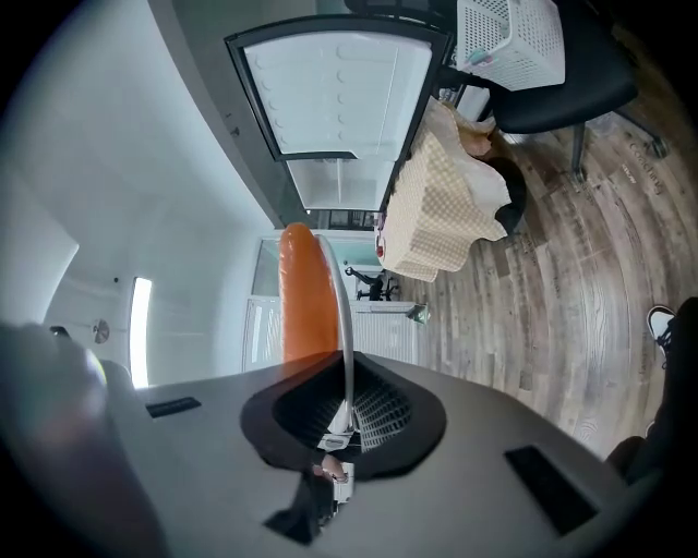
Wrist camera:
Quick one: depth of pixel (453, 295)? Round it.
128 cm

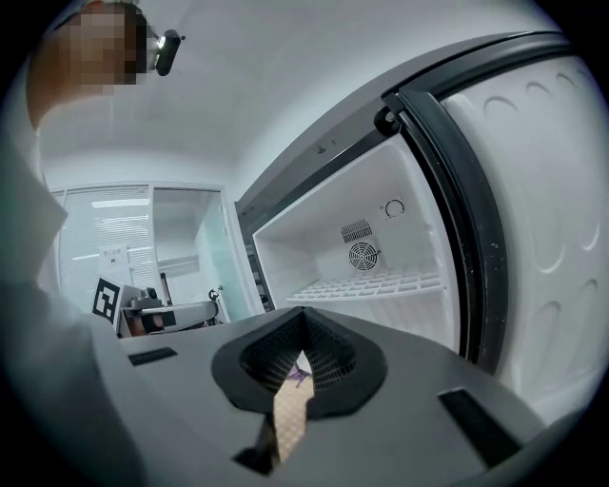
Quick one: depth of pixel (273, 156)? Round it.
130 cm

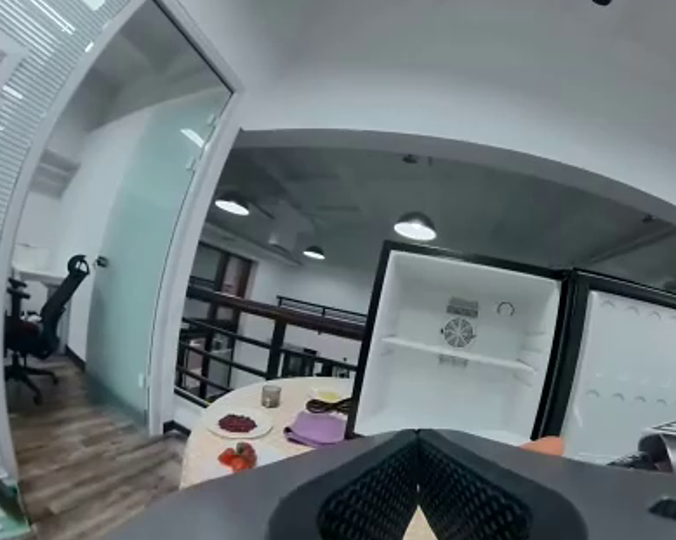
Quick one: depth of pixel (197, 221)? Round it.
164 cm

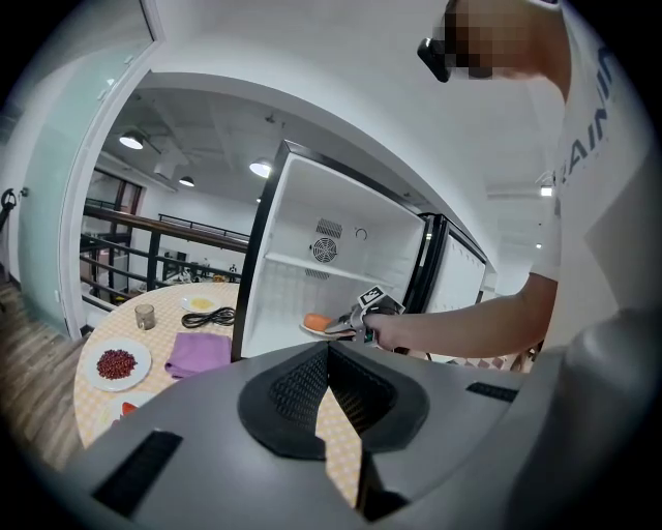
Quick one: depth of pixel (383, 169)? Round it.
254 cm

